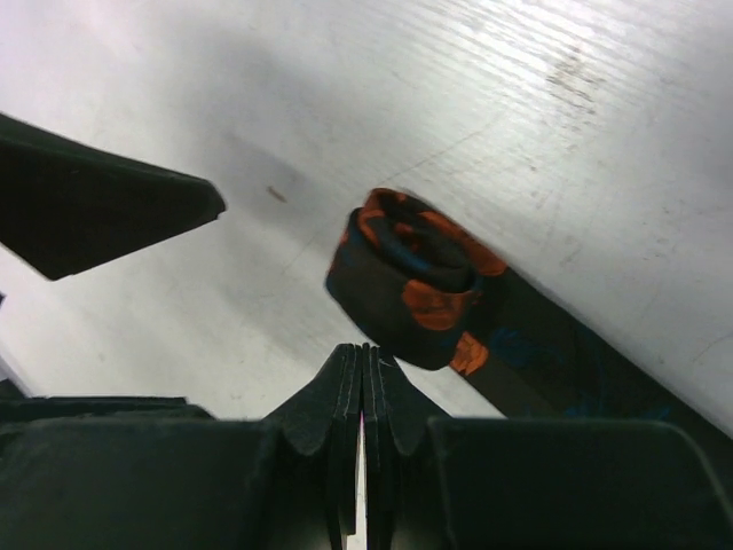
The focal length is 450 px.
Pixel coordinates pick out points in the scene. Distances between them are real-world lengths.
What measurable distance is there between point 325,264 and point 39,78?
0.23 m

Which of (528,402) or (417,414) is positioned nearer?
(417,414)

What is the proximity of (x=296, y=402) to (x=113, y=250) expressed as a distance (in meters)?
0.11

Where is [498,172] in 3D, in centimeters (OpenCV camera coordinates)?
(4.7, -3.5, 15.7)

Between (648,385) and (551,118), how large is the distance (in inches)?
3.59

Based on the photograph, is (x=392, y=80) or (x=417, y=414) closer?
(x=417, y=414)

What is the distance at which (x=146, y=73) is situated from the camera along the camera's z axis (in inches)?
9.12

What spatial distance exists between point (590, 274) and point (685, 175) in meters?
0.04

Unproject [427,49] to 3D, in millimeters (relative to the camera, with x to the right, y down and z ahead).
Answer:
(22, -79, 157)

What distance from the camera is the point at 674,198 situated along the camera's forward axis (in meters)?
0.13

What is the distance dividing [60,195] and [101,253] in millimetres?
26

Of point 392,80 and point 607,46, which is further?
point 392,80

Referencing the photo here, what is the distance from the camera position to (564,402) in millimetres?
158

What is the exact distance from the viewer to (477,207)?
165 mm

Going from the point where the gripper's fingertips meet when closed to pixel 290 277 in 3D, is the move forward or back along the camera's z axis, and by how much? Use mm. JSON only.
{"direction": "forward", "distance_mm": 72}

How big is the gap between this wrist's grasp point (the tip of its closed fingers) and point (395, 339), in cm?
1.4

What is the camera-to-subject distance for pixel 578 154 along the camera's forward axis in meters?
0.14

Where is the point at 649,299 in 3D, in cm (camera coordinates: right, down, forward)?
(9.2, 0.8, 14.5)

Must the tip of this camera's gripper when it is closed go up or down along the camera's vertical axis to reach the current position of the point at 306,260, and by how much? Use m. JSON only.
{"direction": "up", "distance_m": 0.025}

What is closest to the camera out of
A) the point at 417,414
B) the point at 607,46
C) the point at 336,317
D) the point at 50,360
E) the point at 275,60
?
the point at 417,414

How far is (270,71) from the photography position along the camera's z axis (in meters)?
0.19

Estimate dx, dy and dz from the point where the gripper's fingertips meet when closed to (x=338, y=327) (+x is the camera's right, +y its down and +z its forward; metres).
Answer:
(-0.009, 0.007, 0.066)

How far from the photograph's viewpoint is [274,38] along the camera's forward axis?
0.19 metres

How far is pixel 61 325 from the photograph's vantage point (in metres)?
0.36

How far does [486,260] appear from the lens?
0.17m

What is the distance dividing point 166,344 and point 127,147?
0.409 ft

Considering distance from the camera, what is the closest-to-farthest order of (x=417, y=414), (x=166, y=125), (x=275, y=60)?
1. (x=417, y=414)
2. (x=275, y=60)
3. (x=166, y=125)
